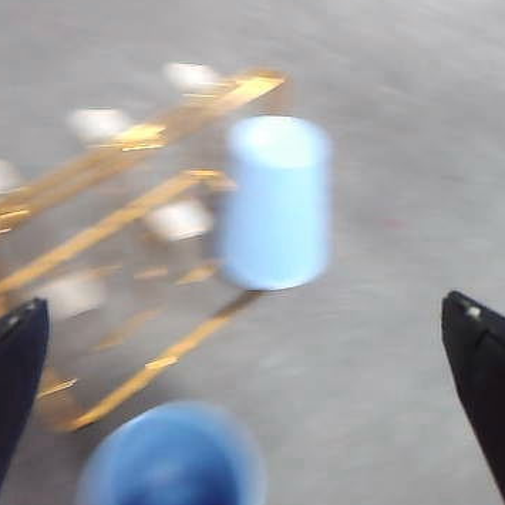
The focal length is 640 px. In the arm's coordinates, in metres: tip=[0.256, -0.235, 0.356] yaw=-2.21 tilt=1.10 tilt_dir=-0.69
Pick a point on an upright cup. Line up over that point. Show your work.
Upright cup: at (169, 470)
Going straight down, the gripper lands: below the picture
Error right in the picture ~ -0.022 m
Error up in the picture ~ 0.066 m
Picture right, in the arm's axes = (cos(yaw), sin(yaw)) = (cos(-2.21), sin(-2.21)) = (-0.597, -0.803)
Picture up, in the arm's axes = (-sin(yaw), cos(yaw)) = (0.803, -0.597)
Move = error right * picture right + error up * picture up = -0.022 * (-0.597, -0.803) + 0.066 * (0.803, -0.597) = (0.066, -0.022) m
Target = tip + move = (0.256, -0.235) + (0.066, -0.022) = (0.322, -0.257) m
Distance to move = sqrt(0.066**2 + (-0.022)**2) = 0.070 m
Lined up to begin with (within 0.02 m)? 0.070 >= 0.02, so no
